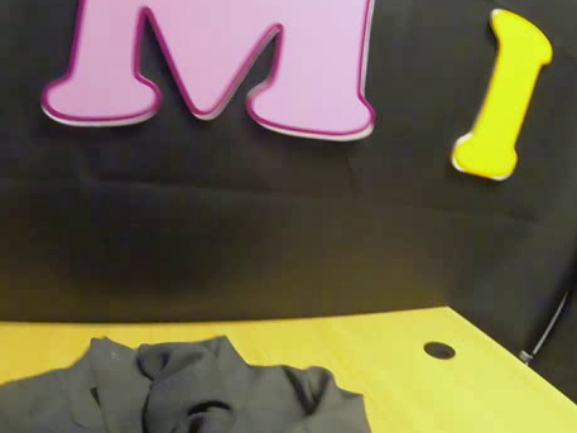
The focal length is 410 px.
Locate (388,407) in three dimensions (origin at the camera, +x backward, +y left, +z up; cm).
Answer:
(-43.9, -13.4, -25.8)

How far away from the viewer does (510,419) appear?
0.421m

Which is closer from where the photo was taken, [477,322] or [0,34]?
[0,34]

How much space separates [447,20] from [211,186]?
1.305 feet

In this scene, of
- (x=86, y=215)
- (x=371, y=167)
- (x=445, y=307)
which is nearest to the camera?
(x=86, y=215)

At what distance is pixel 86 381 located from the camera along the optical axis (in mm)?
377

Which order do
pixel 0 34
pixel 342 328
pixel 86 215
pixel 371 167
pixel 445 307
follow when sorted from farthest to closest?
1. pixel 445 307
2. pixel 342 328
3. pixel 371 167
4. pixel 86 215
5. pixel 0 34

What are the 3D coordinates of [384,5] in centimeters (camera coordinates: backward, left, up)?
(-41.5, -12.6, 28.6)

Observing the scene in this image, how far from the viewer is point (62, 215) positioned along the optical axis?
405 mm

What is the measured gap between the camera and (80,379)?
1.238 ft

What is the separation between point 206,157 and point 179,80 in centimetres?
10.0

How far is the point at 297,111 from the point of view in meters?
0.433

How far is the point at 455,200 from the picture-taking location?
1.892 ft

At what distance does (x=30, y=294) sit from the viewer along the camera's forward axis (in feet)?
1.458

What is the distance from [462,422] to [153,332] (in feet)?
1.450

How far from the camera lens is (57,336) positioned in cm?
45.8

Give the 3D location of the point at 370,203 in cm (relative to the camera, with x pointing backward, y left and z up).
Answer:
(-52.9, -10.9, 2.1)

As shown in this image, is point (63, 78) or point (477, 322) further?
point (477, 322)

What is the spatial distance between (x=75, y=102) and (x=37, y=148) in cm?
7.0

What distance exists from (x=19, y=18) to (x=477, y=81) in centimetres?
56.2

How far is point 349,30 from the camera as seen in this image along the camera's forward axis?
413 millimetres

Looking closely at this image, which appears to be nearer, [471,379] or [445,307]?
[471,379]
